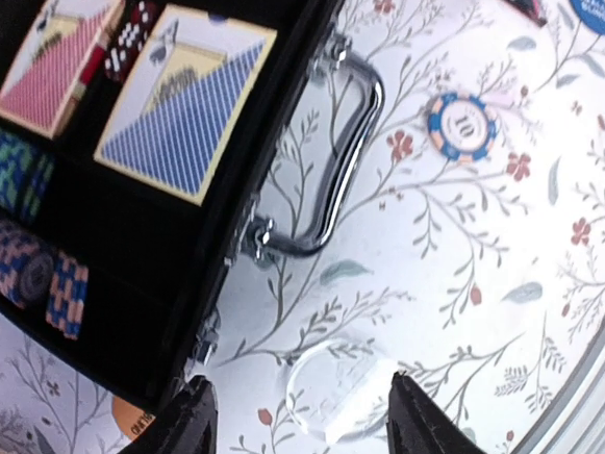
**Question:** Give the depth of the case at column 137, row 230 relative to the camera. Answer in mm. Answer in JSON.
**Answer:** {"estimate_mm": 159}

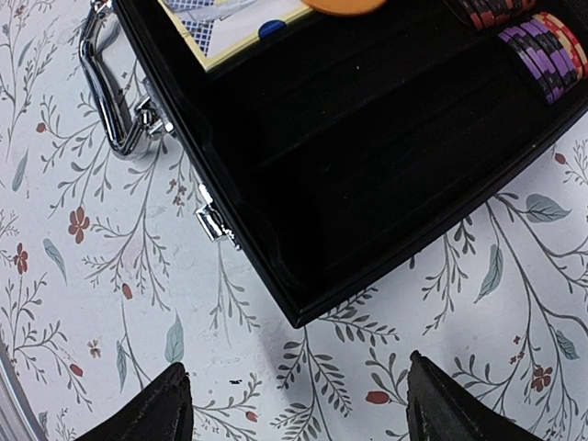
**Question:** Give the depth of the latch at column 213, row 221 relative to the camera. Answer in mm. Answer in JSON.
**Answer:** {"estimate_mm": 105}

